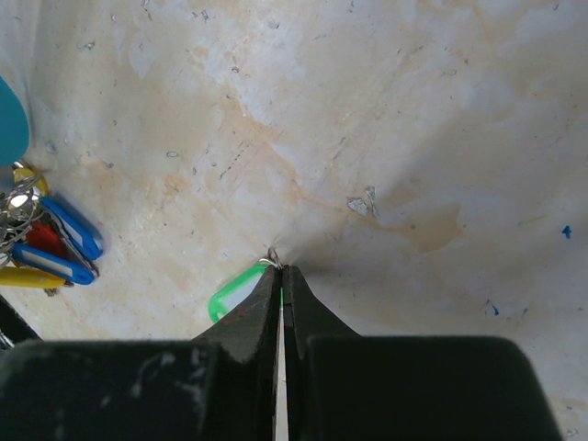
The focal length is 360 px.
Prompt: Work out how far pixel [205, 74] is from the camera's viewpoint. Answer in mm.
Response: I'd say 139 mm.

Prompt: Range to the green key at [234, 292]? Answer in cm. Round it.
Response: 17 cm from the camera.

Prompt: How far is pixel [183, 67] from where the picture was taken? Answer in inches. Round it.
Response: Around 6 in.

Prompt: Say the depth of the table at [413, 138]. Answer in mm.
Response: 115 mm.

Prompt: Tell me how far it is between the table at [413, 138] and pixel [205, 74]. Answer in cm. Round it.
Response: Roughly 8 cm in a straight line.

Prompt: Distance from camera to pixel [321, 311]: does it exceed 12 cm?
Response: no

